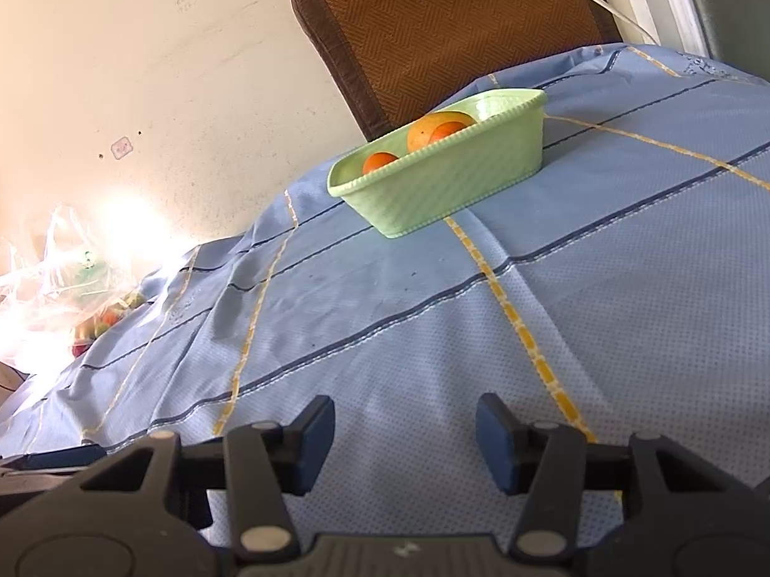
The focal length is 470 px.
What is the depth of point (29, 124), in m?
0.516
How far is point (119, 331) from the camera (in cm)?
51.7
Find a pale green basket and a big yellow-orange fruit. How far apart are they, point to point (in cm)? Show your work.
Pale green basket: pixel (499, 152), depth ≈ 30.2 cm
Big yellow-orange fruit: pixel (429, 126), depth ≈ 34.8 cm
Gap across the image ≈ 5.6 cm
Depth gap = 34.8 - 30.2 = 4.6 cm
Total distance = √(gap across the image² + depth gap²) = √(5.6² + 4.6²) = 7.2 cm
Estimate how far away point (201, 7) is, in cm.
48.5
